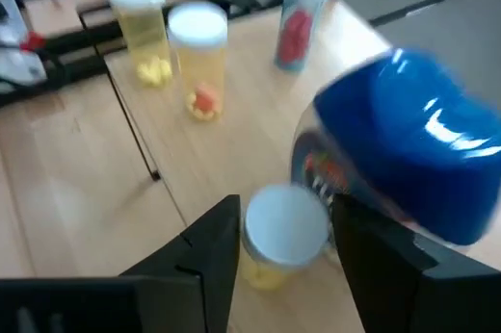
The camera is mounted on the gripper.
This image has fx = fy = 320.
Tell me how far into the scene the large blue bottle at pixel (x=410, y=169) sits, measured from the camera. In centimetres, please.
8.3
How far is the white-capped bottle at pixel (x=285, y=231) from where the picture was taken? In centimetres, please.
9.6
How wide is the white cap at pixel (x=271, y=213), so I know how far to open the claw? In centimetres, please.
2.5
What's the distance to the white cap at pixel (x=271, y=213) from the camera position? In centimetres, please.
9.8
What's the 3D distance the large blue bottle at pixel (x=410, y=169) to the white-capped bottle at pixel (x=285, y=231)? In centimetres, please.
4.0
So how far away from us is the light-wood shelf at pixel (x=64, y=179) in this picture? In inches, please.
12.4
